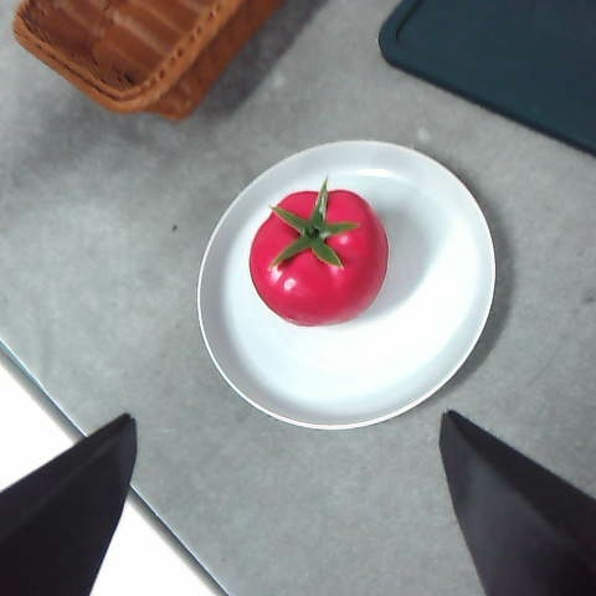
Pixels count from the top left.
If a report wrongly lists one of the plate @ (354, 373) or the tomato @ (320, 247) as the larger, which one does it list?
The tomato
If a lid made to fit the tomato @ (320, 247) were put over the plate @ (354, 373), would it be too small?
Yes
